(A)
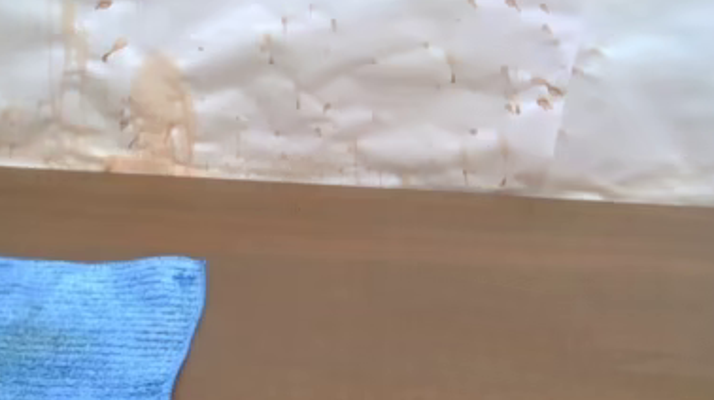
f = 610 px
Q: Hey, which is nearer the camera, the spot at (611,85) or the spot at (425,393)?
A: spot at (425,393)
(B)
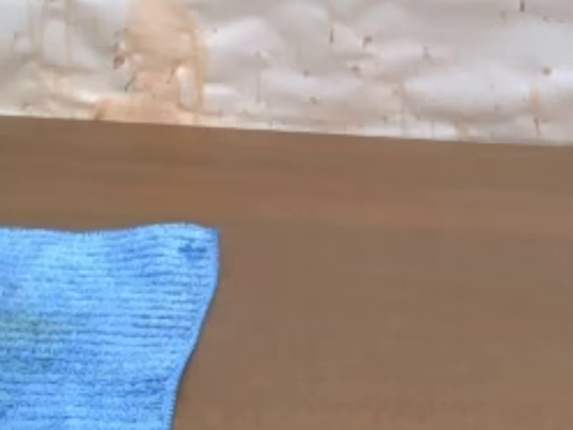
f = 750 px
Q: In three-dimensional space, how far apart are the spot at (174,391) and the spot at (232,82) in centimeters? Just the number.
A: 32.4
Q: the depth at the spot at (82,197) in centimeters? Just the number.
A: 51.1
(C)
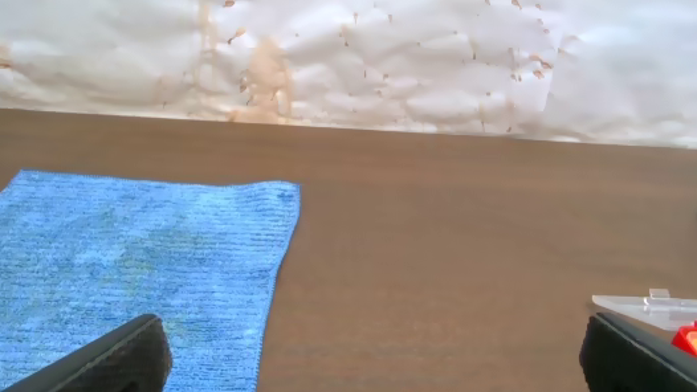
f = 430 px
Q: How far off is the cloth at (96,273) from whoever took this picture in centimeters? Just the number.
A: 34.2
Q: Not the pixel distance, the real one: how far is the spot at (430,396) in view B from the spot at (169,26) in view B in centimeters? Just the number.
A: 37.1
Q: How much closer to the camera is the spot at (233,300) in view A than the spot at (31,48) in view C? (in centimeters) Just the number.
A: 15.4
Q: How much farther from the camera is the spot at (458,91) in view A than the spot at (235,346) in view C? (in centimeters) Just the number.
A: 31.9
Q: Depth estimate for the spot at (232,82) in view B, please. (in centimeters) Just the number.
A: 61.0
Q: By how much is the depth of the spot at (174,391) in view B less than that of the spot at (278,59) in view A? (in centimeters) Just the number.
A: 23.4
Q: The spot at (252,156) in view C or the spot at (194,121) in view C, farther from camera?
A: spot at (194,121) in view C
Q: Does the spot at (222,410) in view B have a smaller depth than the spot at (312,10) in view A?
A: yes
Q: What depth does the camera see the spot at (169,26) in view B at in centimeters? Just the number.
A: 59.3
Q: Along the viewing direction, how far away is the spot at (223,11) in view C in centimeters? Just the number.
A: 54.7
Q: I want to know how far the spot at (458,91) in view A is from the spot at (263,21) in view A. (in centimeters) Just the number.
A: 19.5
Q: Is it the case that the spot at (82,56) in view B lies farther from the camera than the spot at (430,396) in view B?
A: yes
